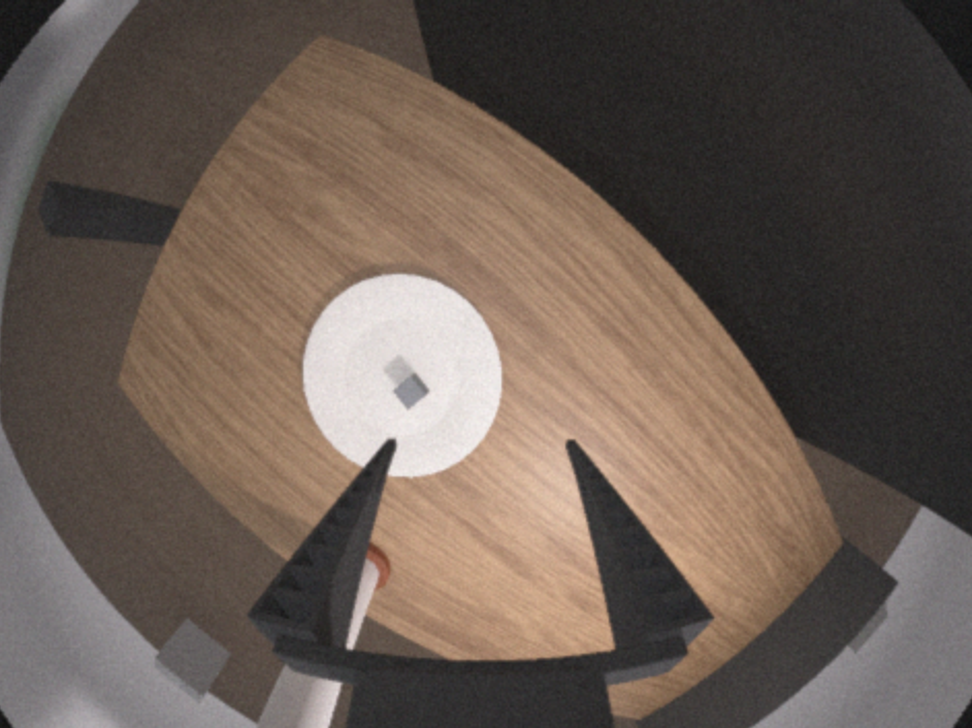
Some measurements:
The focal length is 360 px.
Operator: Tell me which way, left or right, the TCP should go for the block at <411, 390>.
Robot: Left
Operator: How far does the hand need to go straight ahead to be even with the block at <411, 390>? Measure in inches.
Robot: ~8.5 inches
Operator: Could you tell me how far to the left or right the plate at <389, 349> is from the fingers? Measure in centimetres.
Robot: 10.7 centimetres left
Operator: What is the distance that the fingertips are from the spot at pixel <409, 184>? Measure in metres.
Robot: ~0.347 metres
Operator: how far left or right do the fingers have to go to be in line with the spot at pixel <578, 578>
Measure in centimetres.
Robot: 14.5 centimetres right
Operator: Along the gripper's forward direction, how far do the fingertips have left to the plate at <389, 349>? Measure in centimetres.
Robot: ~25.3 centimetres
